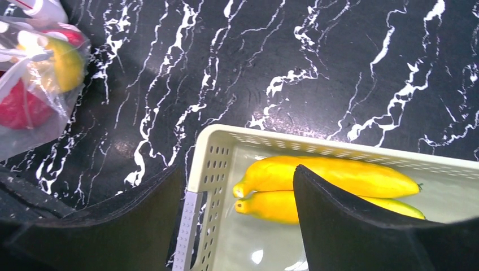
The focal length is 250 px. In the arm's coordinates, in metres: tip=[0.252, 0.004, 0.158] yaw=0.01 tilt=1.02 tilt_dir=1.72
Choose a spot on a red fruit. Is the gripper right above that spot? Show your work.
Red fruit: pixel (12, 104)
Spot straight below the gripper: (257, 169)
Gap right in the picture ≈ -0.257 m
Gap up in the picture ≈ 0.071 m
Picture right, in the arm's axes = (cos(yaw), sin(yaw)) = (cos(0.01), sin(0.01)) = (1.000, 0.010)
Picture up, in the arm's axes = (-sin(yaw), cos(yaw)) = (-0.010, 1.000)
Move = gap right * picture right + gap up * picture up = -0.257 * (1.000, 0.010) + 0.071 * (-0.010, 1.000) = (-0.258, 0.068) m
New position = tip + move = (0.252, 0.004) + (-0.258, 0.068) = (-0.006, 0.072) m
Length of the move = sqrt((-0.258)^2 + 0.068^2) = 0.267 m
Lined up (within 0.02 m)? 0.267 >= 0.02, so no
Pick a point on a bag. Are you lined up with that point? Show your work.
Bag: pixel (44, 46)
Spot straight below the gripper: (257, 169)
Gap right in the picture ≈ -0.243 m
Gap up in the picture ≈ 0.142 m
Picture right, in the arm's axes = (cos(yaw), sin(yaw)) = (cos(0.01), sin(0.01)) = (1.000, 0.010)
Picture up, in the arm's axes = (-sin(yaw), cos(yaw)) = (-0.010, 1.000)
Move = gap right * picture right + gap up * picture up = -0.243 * (1.000, 0.010) + 0.142 * (-0.010, 1.000) = (-0.244, 0.140) m
New position = tip + move = (0.252, 0.004) + (-0.244, 0.140) = (0.008, 0.144) m
Length of the move = sqrt((-0.244)^2 + 0.140^2) = 0.281 m
Lined up (within 0.02 m)? 0.281 >= 0.02, so no
